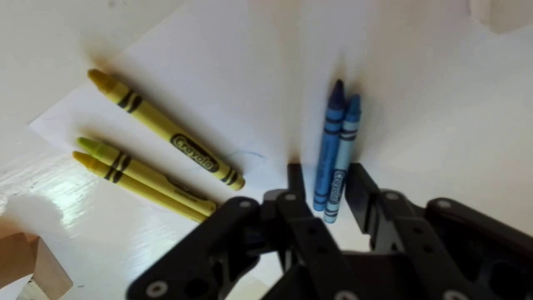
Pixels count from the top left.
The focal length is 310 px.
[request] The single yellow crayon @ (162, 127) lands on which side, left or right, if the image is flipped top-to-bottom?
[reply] Left
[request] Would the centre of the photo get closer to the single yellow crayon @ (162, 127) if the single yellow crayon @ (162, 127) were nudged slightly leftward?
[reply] No
